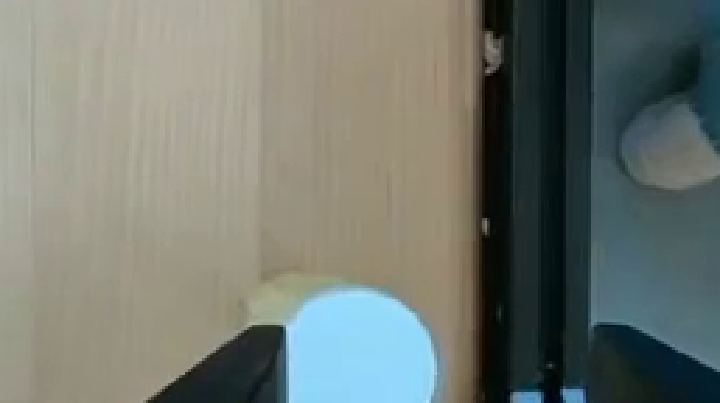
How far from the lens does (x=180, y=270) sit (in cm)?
19.7

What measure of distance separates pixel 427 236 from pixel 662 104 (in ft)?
2.99

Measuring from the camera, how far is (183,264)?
19.7 centimetres

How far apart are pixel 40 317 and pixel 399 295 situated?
3.11 inches

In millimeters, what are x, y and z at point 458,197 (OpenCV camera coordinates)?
(23, -1, 213)

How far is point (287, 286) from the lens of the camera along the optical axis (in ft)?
0.63

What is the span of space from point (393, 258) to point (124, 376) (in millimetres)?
65

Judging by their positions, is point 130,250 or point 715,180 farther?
point 715,180

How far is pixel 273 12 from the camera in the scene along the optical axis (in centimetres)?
20.2

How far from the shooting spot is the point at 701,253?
114.8 cm

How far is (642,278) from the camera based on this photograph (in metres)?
1.13

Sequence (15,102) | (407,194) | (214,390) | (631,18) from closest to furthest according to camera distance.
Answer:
1. (214,390)
2. (15,102)
3. (407,194)
4. (631,18)

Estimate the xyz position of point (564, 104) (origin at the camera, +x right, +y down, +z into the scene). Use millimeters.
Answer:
(48, -23, 215)

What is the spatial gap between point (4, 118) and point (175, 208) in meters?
0.04

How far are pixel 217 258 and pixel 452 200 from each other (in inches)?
2.21

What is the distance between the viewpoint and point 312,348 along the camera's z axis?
0.14 m

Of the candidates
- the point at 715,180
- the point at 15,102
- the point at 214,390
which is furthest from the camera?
the point at 715,180

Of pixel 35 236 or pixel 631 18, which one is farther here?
pixel 631 18

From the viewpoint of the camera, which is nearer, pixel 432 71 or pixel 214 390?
pixel 214 390

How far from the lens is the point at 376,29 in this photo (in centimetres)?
20.8

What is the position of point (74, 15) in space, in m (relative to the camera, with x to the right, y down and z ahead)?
(-0.061, -0.039, 0.192)

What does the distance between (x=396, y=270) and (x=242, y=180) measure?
0.04 metres

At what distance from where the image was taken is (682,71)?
1.07 metres
